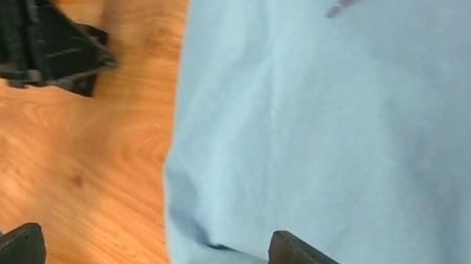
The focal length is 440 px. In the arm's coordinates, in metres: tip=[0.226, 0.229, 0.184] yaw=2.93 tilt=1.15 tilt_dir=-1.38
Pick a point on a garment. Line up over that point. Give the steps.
Garment: at (394, 119)
Spot straight below the gripper: (329, 233)
Gap right in the picture ≈ 0.043 m
Gap up in the picture ≈ 0.055 m
Picture right, in the arm's axes = (cos(yaw), sin(yaw)) = (cos(2.93), sin(2.93)) = (-0.978, 0.210)
Picture up, in the arm's axes = (-sin(yaw), cos(yaw)) = (-0.210, -0.978)
Move = gap right * picture right + gap up * picture up = 0.043 * (-0.978, 0.210) + 0.055 * (-0.210, -0.978) = (-0.054, -0.045) m
New position = tip + move = (0.226, 0.229) + (-0.054, -0.045) = (0.172, 0.184) m
Length of the move = sqrt((-0.054)^2 + (-0.045)^2) = 0.070 m
Lined up to begin with (within 0.02 m)? 0.070 >= 0.02, so no
